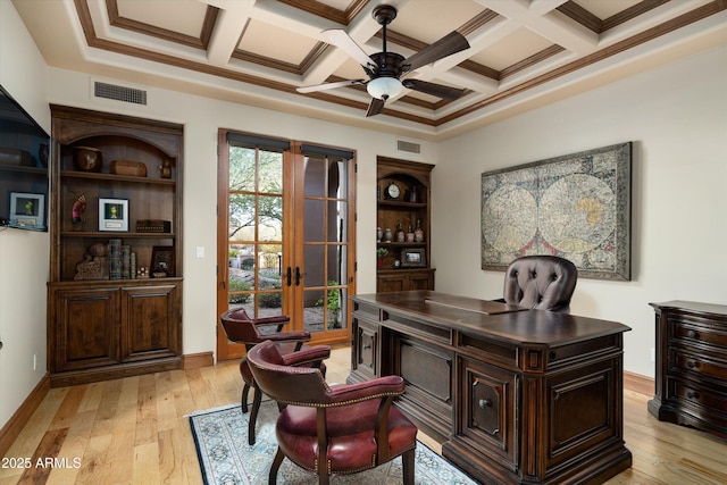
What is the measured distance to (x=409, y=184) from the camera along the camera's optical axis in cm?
604

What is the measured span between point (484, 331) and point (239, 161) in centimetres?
337

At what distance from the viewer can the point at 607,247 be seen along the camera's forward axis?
140 inches

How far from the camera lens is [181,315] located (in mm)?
3875

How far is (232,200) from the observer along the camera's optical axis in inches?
165

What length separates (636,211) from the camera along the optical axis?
341 cm

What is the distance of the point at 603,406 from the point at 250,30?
3.80 metres

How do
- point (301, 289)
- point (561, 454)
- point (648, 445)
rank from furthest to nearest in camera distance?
point (301, 289)
point (648, 445)
point (561, 454)

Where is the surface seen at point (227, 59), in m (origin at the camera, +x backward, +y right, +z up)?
(-3.46, -1.28, 1.72)

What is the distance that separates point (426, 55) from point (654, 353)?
3.12 meters

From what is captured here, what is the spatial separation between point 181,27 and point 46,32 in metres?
0.96

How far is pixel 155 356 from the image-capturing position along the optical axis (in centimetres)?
376

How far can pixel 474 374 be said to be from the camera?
82.5 inches

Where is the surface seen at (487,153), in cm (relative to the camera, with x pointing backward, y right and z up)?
(-493, 167, 119)

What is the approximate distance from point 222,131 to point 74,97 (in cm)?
131

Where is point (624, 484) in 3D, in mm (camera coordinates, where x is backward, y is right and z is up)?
(-1996, 1414, -1312)

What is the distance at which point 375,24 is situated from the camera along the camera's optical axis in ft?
9.43

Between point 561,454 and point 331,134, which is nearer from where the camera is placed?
point 561,454

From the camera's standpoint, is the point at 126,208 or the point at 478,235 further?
the point at 478,235

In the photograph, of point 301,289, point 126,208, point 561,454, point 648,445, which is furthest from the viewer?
point 301,289

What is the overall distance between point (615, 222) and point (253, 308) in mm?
3873

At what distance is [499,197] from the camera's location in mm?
4688

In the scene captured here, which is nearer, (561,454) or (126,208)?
(561,454)
